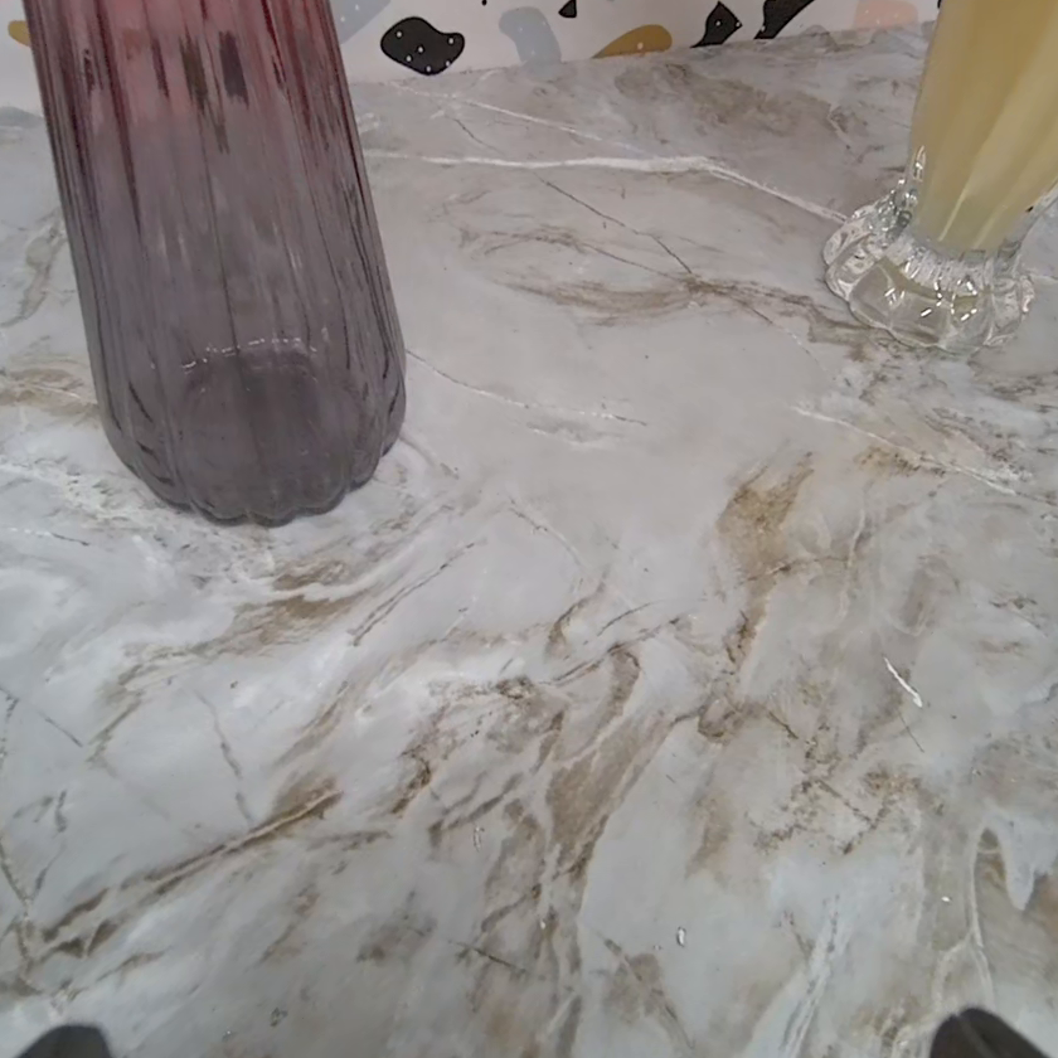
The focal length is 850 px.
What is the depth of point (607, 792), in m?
0.241
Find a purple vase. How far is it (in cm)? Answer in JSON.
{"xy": [185, 47], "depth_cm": 19.4}
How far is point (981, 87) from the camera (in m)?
0.296
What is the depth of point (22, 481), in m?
0.287
